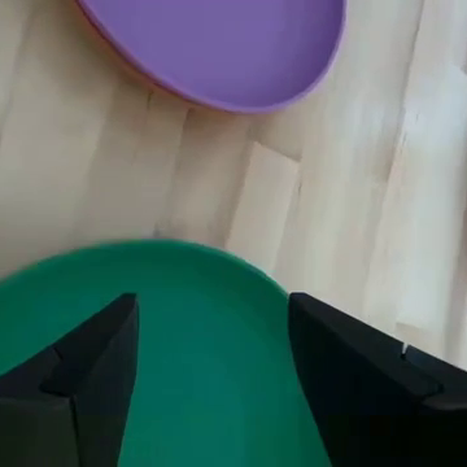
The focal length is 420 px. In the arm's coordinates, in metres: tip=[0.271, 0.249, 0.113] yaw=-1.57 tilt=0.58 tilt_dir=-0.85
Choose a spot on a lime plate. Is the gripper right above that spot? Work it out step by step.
Lime plate: at (218, 414)
Spot straight below the gripper: (106, 275)
Error right in the image ≈ 0.070 m
Error up in the image ≈ -0.085 m
Image right, in the arm's axes = (cos(yaw), sin(yaw)) = (cos(-1.57), sin(-1.57)) = (0.001, -1.000)
Image up, in the arm's axes = (-sin(yaw), cos(yaw)) = (1.000, 0.001)
Move = error right × image right + error up × image up = 0.070 × (0.001, -1.000) + (-0.085) × (1.000, 0.001) = (-0.085, -0.070) m
Target = tip + move = (0.271, 0.249) + (-0.085, -0.070) = (0.186, 0.179) m
Length of the move = √((-0.085)² + (-0.070)²) = 0.110 m
Lined up (within 0.02 m)? 0.110 ≥ 0.02, so no
